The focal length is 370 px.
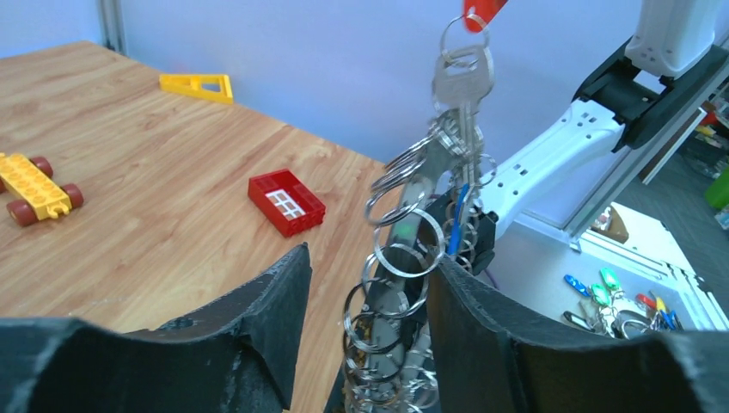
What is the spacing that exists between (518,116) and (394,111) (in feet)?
0.735

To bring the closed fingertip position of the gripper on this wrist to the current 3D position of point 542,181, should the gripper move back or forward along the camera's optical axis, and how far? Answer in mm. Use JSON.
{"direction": "forward", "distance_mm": 265}

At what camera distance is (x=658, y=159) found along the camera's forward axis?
3.340 metres

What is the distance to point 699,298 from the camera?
2.249ft

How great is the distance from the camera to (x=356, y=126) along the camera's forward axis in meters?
0.748

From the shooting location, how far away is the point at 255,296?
92 mm

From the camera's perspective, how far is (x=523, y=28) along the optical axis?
0.573m

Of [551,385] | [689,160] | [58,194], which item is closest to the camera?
[551,385]

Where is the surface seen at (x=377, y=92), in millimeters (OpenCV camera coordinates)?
(12, -220, 698)

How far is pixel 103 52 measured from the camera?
71.5cm

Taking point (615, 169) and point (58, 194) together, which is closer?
point (58, 194)

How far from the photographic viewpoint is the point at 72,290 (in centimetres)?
36.4

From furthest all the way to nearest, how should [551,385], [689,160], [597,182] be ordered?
[689,160], [597,182], [551,385]

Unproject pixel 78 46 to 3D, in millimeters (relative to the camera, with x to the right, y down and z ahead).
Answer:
(-563, -314, 707)

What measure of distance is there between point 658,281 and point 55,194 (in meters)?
0.946

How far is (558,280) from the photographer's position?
0.604m

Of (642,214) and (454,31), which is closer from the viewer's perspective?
(454,31)

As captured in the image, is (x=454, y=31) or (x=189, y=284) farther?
(x=454, y=31)

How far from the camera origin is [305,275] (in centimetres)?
13.5

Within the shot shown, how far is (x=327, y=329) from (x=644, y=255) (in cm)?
68.9

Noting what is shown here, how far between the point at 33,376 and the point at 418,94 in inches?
27.33

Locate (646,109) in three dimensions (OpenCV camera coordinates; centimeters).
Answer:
(30.3, -11.0, 40.5)

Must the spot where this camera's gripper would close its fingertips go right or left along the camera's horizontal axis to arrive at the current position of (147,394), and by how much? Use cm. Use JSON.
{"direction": "left", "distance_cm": 2.5}

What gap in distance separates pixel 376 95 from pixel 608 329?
1.779ft

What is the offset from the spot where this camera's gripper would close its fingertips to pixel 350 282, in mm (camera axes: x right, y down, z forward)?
(-25, 75, 325)

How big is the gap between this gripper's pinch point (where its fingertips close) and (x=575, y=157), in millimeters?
362

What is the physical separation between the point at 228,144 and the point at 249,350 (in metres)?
0.599
